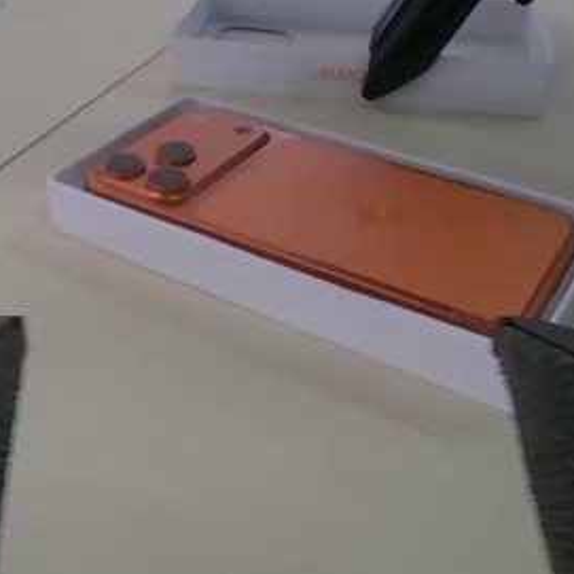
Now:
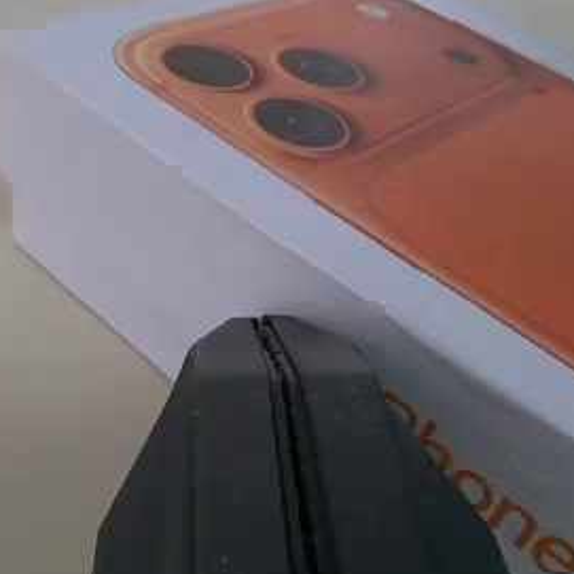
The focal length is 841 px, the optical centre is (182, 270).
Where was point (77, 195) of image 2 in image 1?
[77, 191]
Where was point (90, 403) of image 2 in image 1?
[104, 278]
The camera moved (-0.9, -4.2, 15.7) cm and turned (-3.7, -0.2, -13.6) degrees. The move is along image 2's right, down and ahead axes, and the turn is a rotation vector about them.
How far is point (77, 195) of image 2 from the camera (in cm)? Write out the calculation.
In image 1: (77, 191)
Lens distortion: small
Corrected for the turn = (77, 191) rotated by (3.7, 0.2, 13.6) degrees = (107, 114)
Parallax in y = 114 - 195 = -81 px
Pixels from centre = 114 - 270 = -156 px
Depth = (focal length * move down - pixels from centre * move ahead) / parallax = (841 * (-4.2) - (-156) * 15.7) / (-81) = (-3532.2 - (-2449.2)) / (-81) = -1083 / (-81) = 13.4 cm
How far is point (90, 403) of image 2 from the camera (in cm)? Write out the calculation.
In image 1: (104, 278)
Lens distortion: small
Corrected for the turn = (104, 278) rotated by (3.7, 0.2, 13.6) degrees = (113, 206)
Parallax in y = 206 - 403 = -197 px
Pixels from centre = 206 - 270 = -64 px
Depth = (focal length * move down - pixels from centre * move ahead) / parallax = (841 * (-4.2) - (-64) * 15.7) / (-197) = (-3532.2 - (-1004.8)) / (-197) = -2527.4 / (-197) = 12.8 cm
